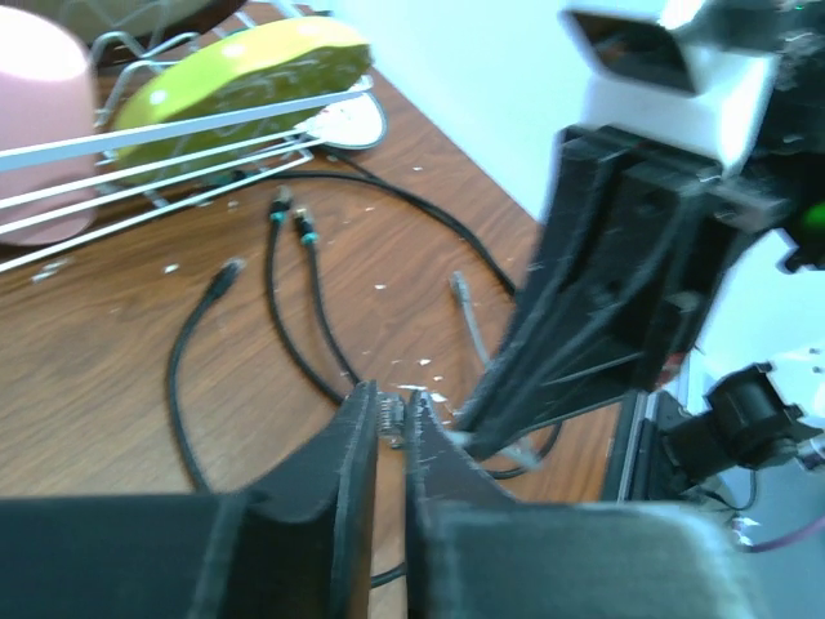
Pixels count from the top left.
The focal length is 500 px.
Prompt: If this image were projected onto a see-through screen, is the yellow-green bowl at x=245, y=78 on the left or right for viewers on the projector's side?
A. left B. right
Response: A

Prompt: Going by the picture, should the yellow-green bowl at x=245, y=78 be shifted left or right to make it less off-centre?
A. right B. left
Response: A

